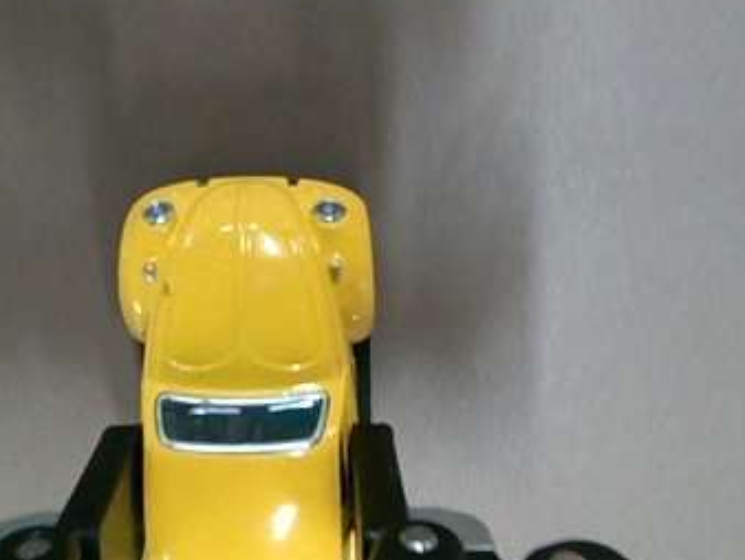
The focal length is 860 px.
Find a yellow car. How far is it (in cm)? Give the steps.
Position in the image: (243, 272)
Edge pixels: (144, 428), (349, 428)
Span in the image = 349 - 144 = 205 px
Physical span: about 3.2 cm
Depth = focal length * physical span / span in the image = 860 * 3.2 / 205 = 13.4 cm
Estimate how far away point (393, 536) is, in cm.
11.6
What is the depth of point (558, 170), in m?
0.164
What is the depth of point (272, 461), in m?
0.131
